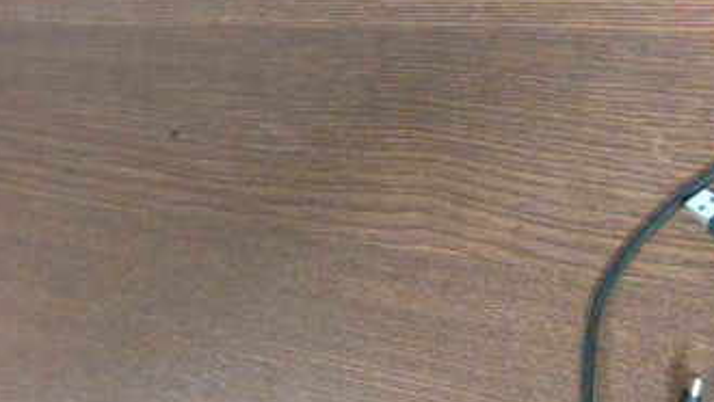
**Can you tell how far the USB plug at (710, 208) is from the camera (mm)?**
257 millimeters.

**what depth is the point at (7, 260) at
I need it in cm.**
42.3 centimeters.

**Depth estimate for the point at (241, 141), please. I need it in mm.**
374 millimeters.

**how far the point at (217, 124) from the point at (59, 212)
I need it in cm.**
10.7 centimeters.

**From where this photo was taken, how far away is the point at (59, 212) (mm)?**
415 millimeters.

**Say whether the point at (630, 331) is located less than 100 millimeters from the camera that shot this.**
No.

